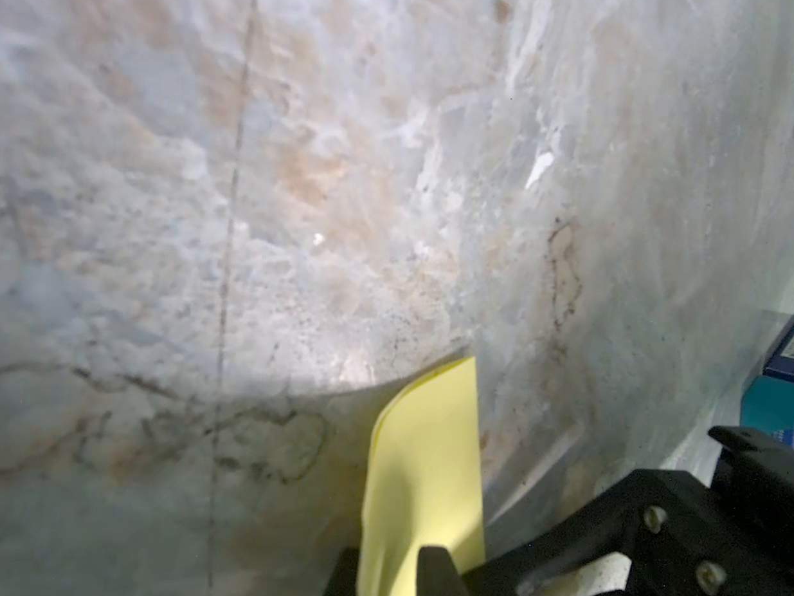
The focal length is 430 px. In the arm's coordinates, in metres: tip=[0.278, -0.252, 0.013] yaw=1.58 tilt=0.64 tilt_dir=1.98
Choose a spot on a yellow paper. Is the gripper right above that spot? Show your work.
Yellow paper: pixel (424, 470)
Going straight down, the gripper lands at: (388, 562)
Gap right in the image ≈ 0.011 m
Gap up in the image ≈ 0.017 m
Image right, in the arm's axes = (cos(yaw), sin(yaw)) = (cos(1.58), sin(1.58)) = (-0.009, 1.000)
Image up, in the arm's axes = (-sin(yaw), cos(yaw)) = (-1.000, -0.009)
Move = gap right × image right + gap up × image up = 0.011 × (-0.009, 1.000) + 0.017 × (-1.000, -0.009) = (-0.017, 0.011) m
Target = tip + move = (0.278, -0.252) + (-0.017, 0.011) = (0.261, -0.241) m
Distance to move = √((-0.017)² + 0.011²) = 0.02025 m
Lined up (within 0.02 m)? 0.02025 ≥ 0.02, so no
